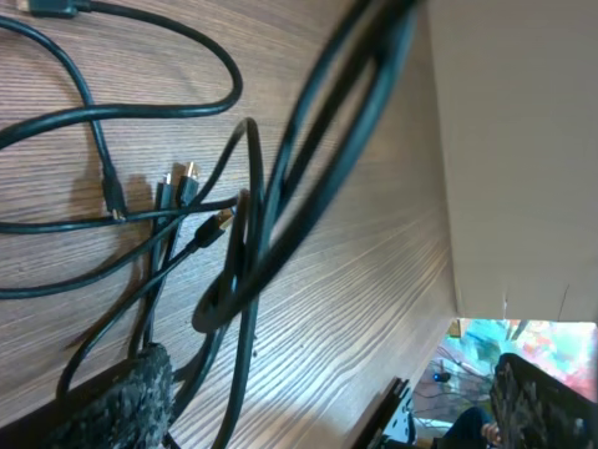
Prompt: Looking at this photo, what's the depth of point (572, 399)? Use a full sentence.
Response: The z-distance from the camera to point (572, 399) is 6.5cm.

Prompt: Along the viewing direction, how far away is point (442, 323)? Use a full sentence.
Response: The camera's distance to point (442, 323) comes out to 83.8cm.

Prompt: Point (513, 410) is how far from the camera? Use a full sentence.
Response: Looking through the camera, point (513, 410) is about 8.2cm away.

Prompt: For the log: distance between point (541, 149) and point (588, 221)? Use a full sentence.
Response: The direct distance between point (541, 149) and point (588, 221) works out to 17.3cm.

